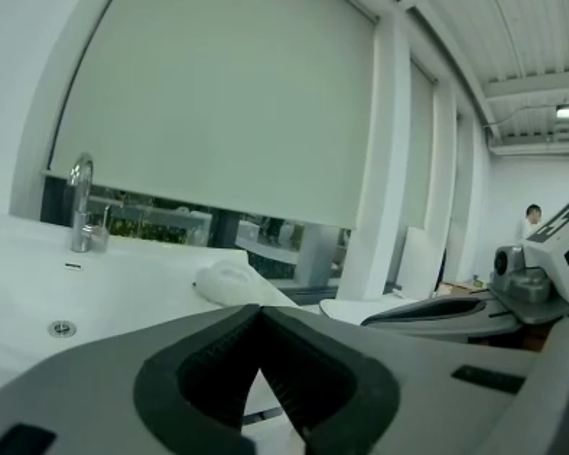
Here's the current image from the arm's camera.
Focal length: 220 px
[request] In this image, is the surface at (438, 283) over 500 centimetres away from the camera? Yes or no?
[reply] no
[request] how far past the surface at (217, 181) is the surface at (334, 296), depth-wise
No need to be exact.
[reply] 80 centimetres
[request] Camera-to-surface at (111, 296) range? No need to be exact.
[reply] 36 centimetres
[request] Compare the surface at (223, 169) with the surface at (347, 205): which one is closer to the camera?
[reply] the surface at (223, 169)
[request] depth of the surface at (316, 96)
No need to be exact.
[reply] 101 centimetres
